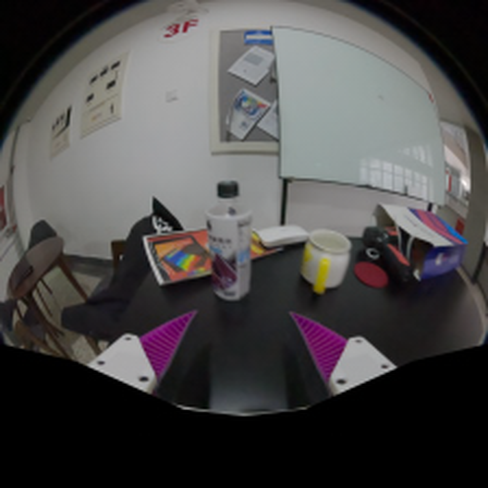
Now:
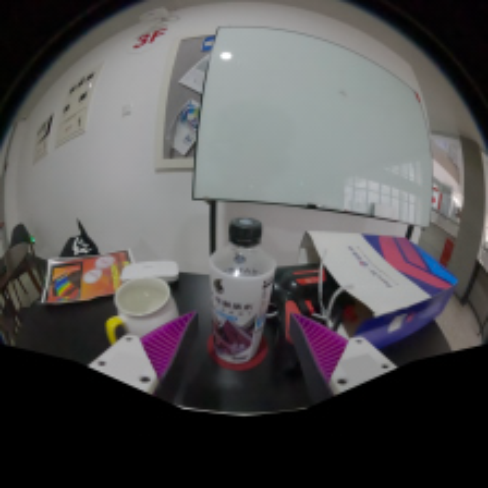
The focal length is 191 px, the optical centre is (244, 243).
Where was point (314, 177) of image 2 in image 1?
[368, 164]
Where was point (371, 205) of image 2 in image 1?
[404, 187]
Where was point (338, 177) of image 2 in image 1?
[383, 164]
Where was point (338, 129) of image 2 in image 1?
[381, 127]
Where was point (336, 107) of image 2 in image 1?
[378, 110]
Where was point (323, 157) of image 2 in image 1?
[373, 149]
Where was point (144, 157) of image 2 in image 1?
[198, 141]
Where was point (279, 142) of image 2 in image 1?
[343, 135]
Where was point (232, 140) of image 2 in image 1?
[308, 130]
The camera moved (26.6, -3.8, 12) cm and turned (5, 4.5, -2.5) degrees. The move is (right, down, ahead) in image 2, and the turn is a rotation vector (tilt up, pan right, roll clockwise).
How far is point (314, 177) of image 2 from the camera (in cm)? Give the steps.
In image 1: (368, 164)
Lens distortion: too large to triangulate
Depth by eye ≈ 60.4 cm
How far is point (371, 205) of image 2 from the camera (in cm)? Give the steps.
In image 1: (404, 187)
Lens distortion: too large to triangulate
Depth by eye ≈ 62.4 cm
